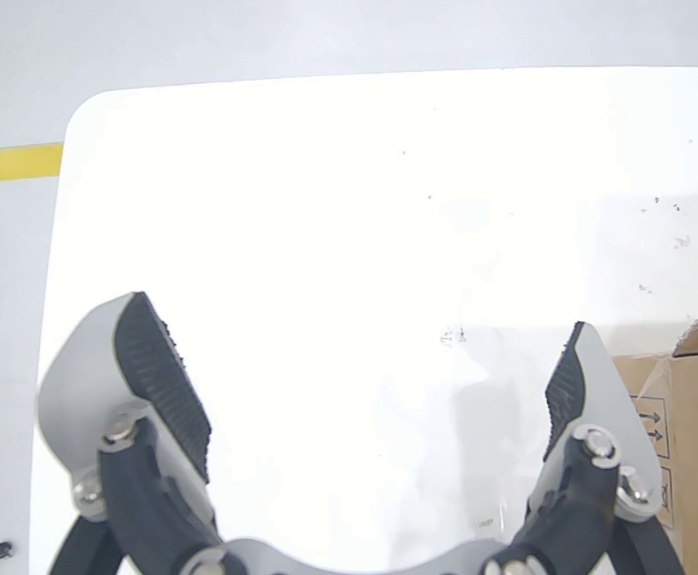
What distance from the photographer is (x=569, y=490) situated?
0.242 feet

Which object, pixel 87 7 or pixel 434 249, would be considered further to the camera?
pixel 87 7

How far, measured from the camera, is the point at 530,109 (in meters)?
0.44

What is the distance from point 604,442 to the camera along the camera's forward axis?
8.1 cm

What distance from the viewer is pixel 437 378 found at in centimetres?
36.0

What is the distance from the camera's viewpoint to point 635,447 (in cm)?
8.3

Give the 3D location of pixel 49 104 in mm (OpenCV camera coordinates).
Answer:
(-379, -231, 521)

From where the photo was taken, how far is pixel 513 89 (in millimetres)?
444

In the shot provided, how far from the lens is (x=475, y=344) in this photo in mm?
368

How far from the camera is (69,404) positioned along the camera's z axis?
85 millimetres

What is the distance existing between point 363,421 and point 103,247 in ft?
1.02

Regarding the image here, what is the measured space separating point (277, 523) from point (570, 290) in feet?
1.11

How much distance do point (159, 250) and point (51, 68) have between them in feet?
1.12

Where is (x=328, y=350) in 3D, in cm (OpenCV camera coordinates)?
(-1.8, 5.7, 37.3)

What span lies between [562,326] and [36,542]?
1.770ft

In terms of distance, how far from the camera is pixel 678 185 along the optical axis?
412 mm

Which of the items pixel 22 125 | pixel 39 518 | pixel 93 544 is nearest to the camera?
pixel 93 544

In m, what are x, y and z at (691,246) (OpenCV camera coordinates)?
(0.353, -0.043, 0.396)

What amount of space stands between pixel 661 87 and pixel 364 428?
493 millimetres

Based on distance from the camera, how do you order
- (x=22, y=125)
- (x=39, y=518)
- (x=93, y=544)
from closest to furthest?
(x=93, y=544) → (x=39, y=518) → (x=22, y=125)

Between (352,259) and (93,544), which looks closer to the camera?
(93,544)

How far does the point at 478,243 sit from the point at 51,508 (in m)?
0.49

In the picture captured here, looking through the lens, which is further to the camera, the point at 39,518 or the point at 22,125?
the point at 22,125
